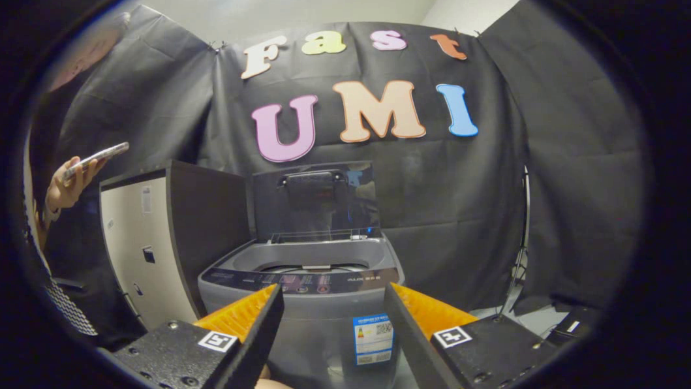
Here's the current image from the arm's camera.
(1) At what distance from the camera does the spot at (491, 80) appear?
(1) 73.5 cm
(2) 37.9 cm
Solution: 1
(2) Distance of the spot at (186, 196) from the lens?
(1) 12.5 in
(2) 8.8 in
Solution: 1
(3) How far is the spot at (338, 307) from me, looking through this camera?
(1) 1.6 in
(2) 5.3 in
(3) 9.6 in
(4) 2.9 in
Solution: 3
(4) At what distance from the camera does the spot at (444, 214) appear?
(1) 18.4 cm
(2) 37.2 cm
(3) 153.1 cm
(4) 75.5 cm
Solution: 4
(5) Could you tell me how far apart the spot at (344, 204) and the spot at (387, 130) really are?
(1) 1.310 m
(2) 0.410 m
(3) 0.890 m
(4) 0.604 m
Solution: 2
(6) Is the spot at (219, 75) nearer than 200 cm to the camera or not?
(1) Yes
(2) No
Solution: 1
